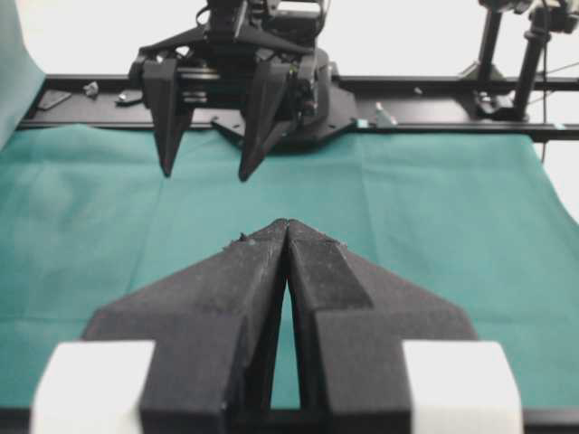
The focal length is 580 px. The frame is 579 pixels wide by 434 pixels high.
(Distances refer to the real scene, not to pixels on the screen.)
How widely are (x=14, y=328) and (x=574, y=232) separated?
506mm

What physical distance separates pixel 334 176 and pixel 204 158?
145 mm

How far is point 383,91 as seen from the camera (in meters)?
0.79

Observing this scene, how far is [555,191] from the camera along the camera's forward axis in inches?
23.71

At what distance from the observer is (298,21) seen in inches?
23.13

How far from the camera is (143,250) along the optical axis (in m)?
0.52

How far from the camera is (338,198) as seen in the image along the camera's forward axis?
0.58 m

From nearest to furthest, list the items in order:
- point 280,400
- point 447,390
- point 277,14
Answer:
point 447,390 < point 280,400 < point 277,14

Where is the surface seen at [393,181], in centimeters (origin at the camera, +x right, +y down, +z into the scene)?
(12.0, -3.4, 60.8)

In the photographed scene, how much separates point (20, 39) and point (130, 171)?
24.0cm

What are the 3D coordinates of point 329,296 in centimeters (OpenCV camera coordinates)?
(0.6, 1.0, 6.9)

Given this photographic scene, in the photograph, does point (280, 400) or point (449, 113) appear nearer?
point (280, 400)

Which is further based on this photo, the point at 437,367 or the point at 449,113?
the point at 449,113

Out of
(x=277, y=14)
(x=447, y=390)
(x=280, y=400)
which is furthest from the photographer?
(x=277, y=14)

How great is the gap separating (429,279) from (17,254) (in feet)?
1.19

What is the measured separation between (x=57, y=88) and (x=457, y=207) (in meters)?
0.53

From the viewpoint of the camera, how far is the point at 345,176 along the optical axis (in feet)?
2.01

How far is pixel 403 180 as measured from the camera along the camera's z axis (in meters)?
0.61

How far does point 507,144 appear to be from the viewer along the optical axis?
666 millimetres

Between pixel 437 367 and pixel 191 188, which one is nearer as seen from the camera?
pixel 437 367

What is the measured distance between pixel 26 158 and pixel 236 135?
9.01 inches

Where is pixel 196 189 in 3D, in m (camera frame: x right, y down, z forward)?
(-0.084, -0.024, 0.591)

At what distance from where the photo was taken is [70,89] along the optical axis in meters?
0.76
